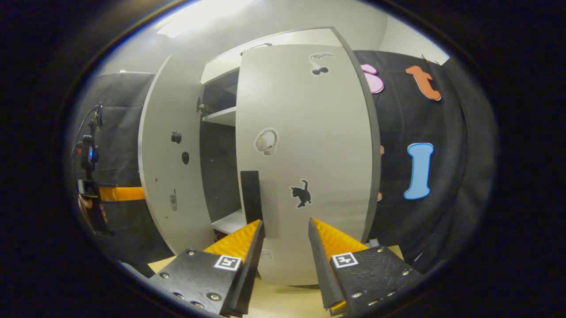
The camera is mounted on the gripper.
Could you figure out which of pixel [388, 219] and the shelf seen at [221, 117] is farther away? Pixel [388, 219]
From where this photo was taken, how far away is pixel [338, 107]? Around 24.1 centimetres
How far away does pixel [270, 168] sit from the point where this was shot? Around 30.0 centimetres
